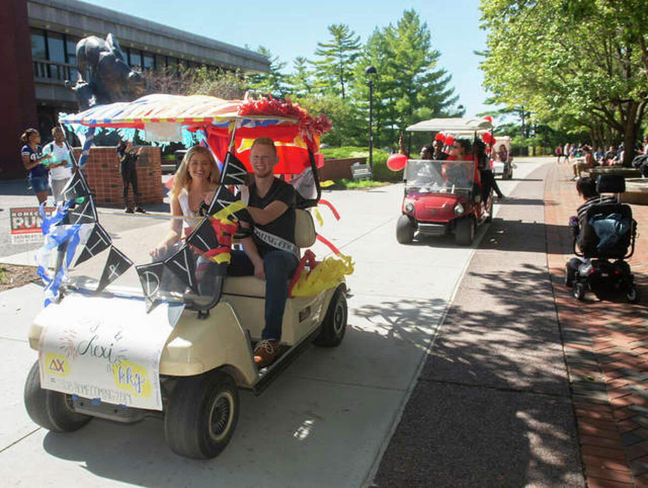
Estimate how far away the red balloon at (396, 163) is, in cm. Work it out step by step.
Opposite edges: (386, 162), (406, 162)
Actual size ≈ 34.2 cm
Size in pixels = 406 - 386 = 20 px
Focal length ≈ 550 px
Depth = focal length * actual size / size in pixels = 550 * 34.2 / 20 = 940.5 cm
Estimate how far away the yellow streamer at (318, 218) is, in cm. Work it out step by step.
Opposite edges: (313, 207), (322, 226)
Actual size ≈ 18.1 cm
Size in pixels = sqrt((322 - 313)^2 + (226 - 207)^2) = 21 px
Depth = focal length * actual size / size in pixels = 550 * 18.1 / 21 = 474.0 cm
